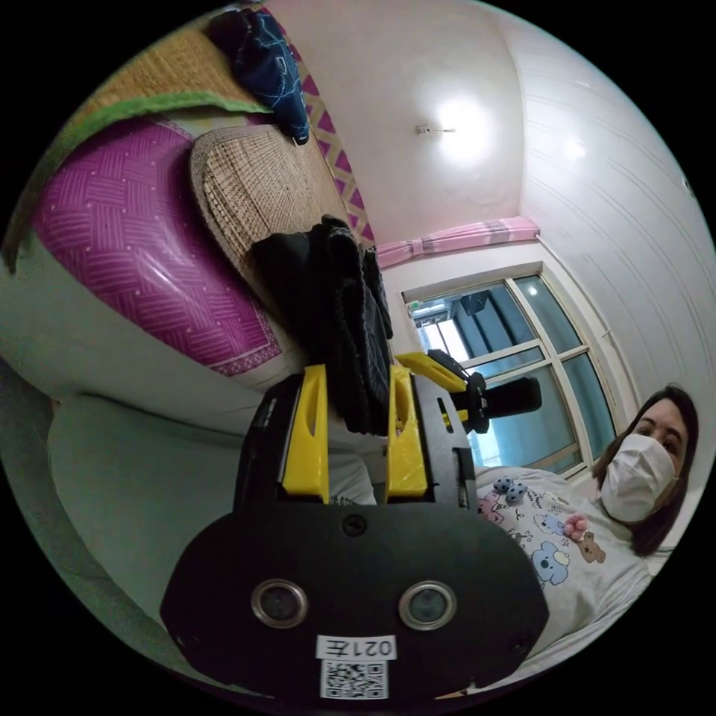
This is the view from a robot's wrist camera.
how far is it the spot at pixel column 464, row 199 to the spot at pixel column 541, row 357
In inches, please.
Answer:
69.1 inches
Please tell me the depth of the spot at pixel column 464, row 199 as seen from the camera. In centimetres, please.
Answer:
163.9 centimetres
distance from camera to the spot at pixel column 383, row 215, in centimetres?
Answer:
183.4 centimetres
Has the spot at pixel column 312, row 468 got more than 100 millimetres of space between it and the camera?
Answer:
no
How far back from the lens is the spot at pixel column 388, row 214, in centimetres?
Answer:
182.5 centimetres
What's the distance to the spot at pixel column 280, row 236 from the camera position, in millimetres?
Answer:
143 millimetres
